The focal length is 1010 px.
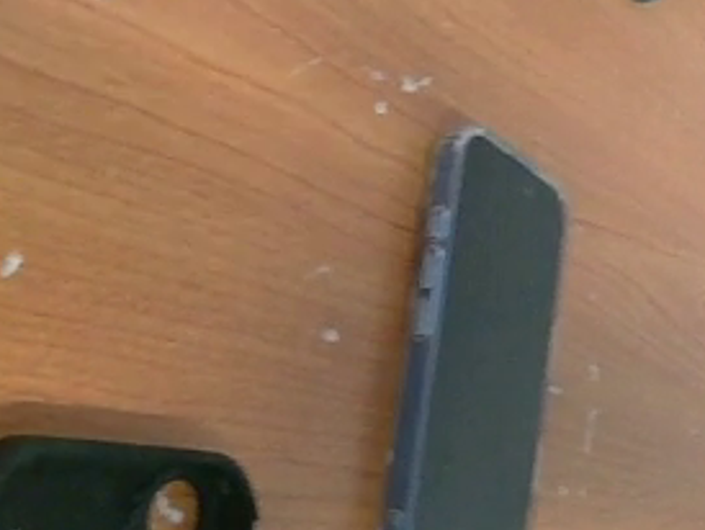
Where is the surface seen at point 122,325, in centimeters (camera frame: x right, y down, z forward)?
(-5.1, 1.3, 22.0)

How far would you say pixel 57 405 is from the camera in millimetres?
204

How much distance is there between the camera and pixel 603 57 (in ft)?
1.415

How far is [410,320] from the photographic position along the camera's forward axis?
0.308 m

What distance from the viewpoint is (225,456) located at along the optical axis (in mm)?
230

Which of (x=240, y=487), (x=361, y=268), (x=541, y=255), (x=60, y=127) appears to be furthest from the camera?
(x=541, y=255)

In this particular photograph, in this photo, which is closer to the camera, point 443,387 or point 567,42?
point 443,387

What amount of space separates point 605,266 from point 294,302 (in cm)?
19.6

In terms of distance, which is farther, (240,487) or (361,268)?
(361,268)

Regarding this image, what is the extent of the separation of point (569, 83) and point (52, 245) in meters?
0.253

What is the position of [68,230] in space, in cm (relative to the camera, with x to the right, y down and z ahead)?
(-6.0, -0.7, 21.0)

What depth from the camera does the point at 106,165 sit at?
22.0 centimetres

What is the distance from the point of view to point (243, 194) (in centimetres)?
25.4

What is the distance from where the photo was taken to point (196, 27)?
24.5cm

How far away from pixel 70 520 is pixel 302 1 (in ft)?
0.497

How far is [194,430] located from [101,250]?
0.049 metres

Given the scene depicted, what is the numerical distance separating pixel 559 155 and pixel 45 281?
0.241 meters

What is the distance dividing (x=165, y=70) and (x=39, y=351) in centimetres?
7.4

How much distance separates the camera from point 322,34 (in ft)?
0.932

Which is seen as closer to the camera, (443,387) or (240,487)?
(240,487)

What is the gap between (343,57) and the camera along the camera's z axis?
291 millimetres

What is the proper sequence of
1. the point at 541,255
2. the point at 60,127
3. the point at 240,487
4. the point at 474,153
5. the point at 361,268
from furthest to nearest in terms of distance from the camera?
1. the point at 541,255
2. the point at 474,153
3. the point at 361,268
4. the point at 240,487
5. the point at 60,127

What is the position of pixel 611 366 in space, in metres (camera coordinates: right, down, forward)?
(0.105, 0.043, 0.425)
